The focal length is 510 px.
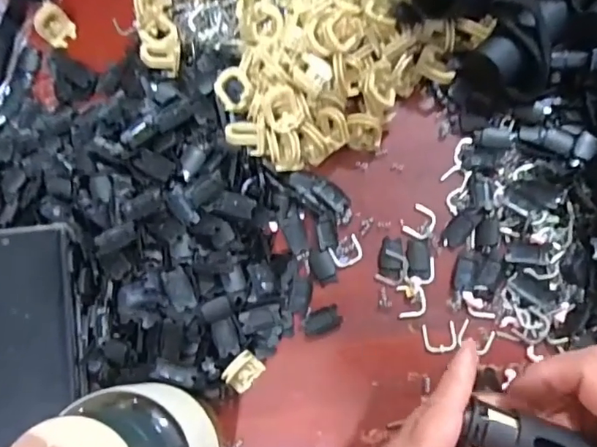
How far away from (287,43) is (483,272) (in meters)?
0.184

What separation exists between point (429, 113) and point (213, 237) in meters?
0.159

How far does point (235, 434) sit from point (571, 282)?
21.0 centimetres

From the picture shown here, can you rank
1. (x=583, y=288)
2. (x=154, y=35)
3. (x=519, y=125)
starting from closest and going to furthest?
(x=583, y=288) < (x=519, y=125) < (x=154, y=35)

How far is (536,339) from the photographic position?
0.286 meters

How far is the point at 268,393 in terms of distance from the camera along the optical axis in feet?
0.981

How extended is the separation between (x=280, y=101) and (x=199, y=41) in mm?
82

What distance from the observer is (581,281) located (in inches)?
11.05

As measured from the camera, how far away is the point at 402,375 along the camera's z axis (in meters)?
0.292

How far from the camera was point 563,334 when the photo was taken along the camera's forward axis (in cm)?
28.1

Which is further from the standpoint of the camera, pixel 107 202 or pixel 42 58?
pixel 42 58

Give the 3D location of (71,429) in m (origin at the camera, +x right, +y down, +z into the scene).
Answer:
(-0.089, 0.081, 0.199)

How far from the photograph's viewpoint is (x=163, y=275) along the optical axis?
289 mm

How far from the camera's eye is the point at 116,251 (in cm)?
29.1

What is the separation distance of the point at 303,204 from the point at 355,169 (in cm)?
4.1

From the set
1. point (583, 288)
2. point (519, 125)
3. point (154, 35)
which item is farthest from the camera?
point (154, 35)

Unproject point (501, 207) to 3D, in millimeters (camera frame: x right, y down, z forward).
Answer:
(122, -10, 304)

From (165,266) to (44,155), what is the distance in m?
0.118

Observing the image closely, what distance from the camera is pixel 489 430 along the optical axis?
0.213m

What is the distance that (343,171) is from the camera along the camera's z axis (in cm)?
32.7

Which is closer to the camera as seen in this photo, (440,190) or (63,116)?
(440,190)

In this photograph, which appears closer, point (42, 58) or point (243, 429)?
point (243, 429)

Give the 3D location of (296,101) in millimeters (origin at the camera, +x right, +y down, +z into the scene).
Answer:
(-1, -75, 314)
